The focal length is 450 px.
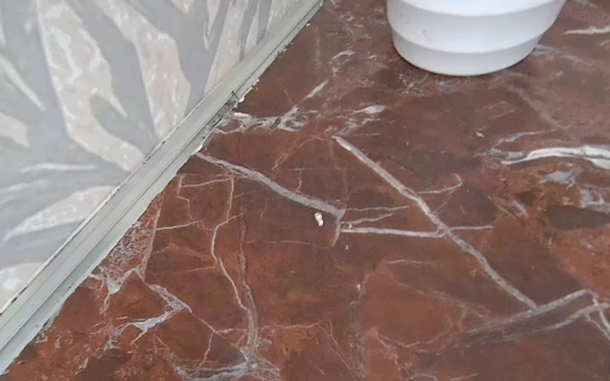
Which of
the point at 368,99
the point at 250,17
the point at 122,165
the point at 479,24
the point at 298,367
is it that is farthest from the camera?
the point at 250,17

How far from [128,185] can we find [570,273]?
297 millimetres

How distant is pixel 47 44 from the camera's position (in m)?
0.27

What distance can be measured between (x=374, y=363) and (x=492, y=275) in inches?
2.77

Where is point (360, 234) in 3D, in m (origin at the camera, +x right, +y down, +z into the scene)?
(0.027, 0.023, 0.246)

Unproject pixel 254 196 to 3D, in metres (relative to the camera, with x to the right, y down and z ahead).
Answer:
(-0.031, 0.004, 0.269)

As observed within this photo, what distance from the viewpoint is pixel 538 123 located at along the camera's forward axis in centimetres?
29.3

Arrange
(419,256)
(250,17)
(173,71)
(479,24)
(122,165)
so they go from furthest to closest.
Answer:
(250,17) > (173,71) > (122,165) > (479,24) > (419,256)

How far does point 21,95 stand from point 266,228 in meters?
0.17

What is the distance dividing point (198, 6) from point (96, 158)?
0.15 m

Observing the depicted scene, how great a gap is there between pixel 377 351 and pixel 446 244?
0.217 feet

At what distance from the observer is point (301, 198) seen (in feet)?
0.87

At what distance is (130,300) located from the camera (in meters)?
0.22

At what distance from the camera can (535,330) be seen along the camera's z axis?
0.21 metres

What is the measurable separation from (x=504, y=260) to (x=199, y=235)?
0.15 metres

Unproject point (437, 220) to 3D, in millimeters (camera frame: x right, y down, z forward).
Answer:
(66, 17, 250)

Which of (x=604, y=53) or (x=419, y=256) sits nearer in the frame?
(x=419, y=256)

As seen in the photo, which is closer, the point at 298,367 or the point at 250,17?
the point at 298,367

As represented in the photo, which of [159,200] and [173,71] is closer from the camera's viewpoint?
[159,200]

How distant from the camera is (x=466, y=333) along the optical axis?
8.14 inches

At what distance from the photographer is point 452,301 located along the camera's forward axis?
8.58 inches

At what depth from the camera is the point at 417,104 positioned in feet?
1.02

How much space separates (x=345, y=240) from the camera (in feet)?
0.80
